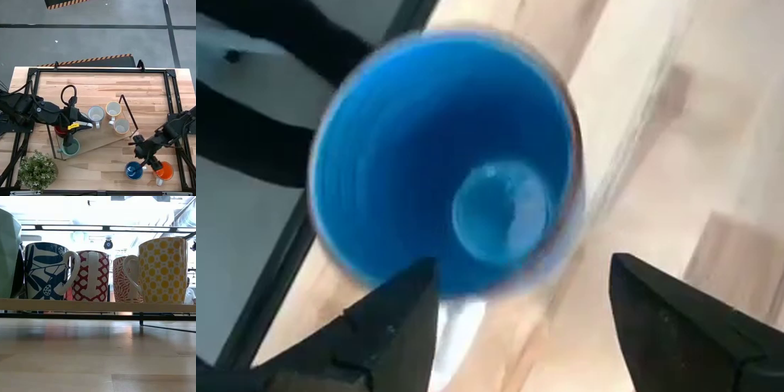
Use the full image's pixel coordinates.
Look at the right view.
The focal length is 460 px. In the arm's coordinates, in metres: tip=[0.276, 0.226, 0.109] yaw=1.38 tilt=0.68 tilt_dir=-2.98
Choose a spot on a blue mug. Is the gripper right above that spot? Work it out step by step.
Blue mug: pixel (445, 160)
Where the gripper would land: (574, 300)
Offset right in the image ≈ -0.051 m
Offset up in the image ≈ 0.062 m
Image right, in the arm's axes = (cos(yaw), sin(yaw)) = (cos(1.38), sin(1.38)) = (0.190, 0.982)
Image up, in the arm's axes = (-sin(yaw), cos(yaw)) = (-0.982, 0.190)
Move = offset right · image right + offset up · image up = -0.051 · (0.190, 0.982) + 0.062 · (-0.982, 0.190) = (-0.071, -0.038) m
New position = tip + move = (0.276, 0.226) + (-0.071, -0.038) = (0.205, 0.188) m
Distance to move = √((-0.071)² + (-0.038)²) = 0.081 m
Lined up (within 0.02 m)? 0.081 ≥ 0.02, so no
